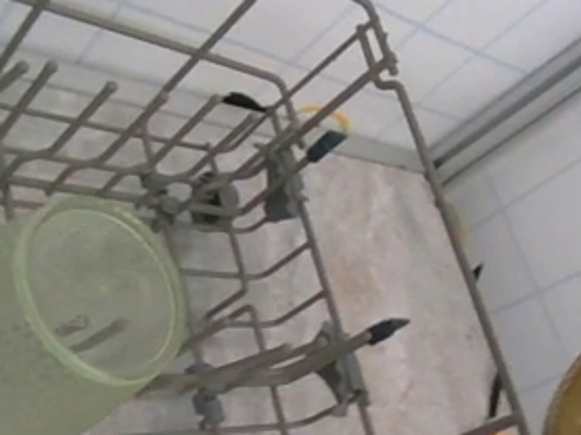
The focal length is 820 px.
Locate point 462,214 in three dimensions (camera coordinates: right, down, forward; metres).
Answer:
(0.166, -0.001, 0.800)

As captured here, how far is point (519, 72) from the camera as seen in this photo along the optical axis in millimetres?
727

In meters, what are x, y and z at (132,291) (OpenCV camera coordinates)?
(-0.047, 0.022, 0.242)

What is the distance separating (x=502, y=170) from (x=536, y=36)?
0.445 feet

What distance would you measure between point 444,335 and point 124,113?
0.296 meters

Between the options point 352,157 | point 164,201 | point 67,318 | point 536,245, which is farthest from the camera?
point 536,245

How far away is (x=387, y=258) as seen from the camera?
637 mm

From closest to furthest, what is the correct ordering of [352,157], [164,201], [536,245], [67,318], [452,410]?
[67,318]
[164,201]
[452,410]
[352,157]
[536,245]

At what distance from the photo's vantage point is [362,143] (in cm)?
73.0

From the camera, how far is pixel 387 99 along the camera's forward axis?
2.294 feet

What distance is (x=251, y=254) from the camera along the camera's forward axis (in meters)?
0.534

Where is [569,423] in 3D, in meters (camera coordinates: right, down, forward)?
(0.078, 0.058, 0.226)

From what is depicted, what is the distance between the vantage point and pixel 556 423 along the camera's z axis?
23.0 centimetres

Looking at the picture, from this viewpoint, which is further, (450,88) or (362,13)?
(450,88)

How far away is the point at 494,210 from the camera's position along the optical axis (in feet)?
2.547

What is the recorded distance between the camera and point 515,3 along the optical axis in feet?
2.093

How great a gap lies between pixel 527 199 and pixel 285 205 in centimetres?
37.6

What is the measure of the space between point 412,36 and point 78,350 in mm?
474

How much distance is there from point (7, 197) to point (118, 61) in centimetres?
16.7

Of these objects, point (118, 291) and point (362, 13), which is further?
point (362, 13)

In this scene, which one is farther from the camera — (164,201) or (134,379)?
(164,201)

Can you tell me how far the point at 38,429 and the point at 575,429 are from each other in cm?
15.5

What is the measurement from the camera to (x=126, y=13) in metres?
0.525
